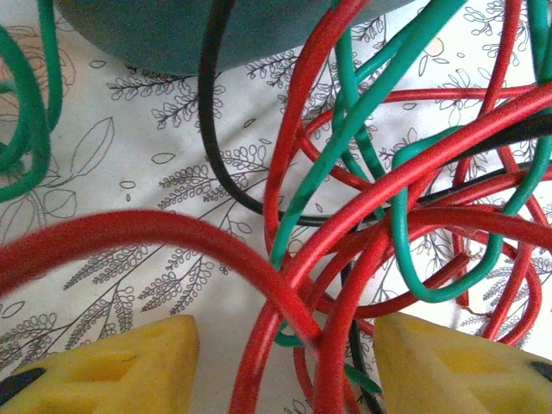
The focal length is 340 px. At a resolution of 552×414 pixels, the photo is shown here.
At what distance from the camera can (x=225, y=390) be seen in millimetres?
95

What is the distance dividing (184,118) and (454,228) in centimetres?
9.4

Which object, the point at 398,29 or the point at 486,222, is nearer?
the point at 486,222

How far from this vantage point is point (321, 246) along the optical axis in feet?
0.199

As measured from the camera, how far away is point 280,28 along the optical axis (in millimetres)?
92

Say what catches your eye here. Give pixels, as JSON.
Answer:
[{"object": "black strand", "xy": [207, 95]}, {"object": "green strand", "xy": [398, 234]}]

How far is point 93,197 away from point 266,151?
0.176ft

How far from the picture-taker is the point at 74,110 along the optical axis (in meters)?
0.101

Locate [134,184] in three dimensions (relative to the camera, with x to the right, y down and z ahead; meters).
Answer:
(-0.043, -0.007, 0.100)

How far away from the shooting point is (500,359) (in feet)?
0.211

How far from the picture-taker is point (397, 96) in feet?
0.384

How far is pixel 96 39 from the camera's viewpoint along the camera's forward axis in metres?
0.086

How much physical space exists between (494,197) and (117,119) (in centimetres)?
12.9

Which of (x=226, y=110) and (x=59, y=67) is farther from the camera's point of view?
(x=226, y=110)

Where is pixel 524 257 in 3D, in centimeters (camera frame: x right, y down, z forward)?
(7.5, 1.5, 10.2)

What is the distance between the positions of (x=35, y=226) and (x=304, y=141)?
0.081m

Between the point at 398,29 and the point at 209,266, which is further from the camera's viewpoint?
the point at 398,29

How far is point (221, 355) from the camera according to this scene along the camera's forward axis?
0.096 meters
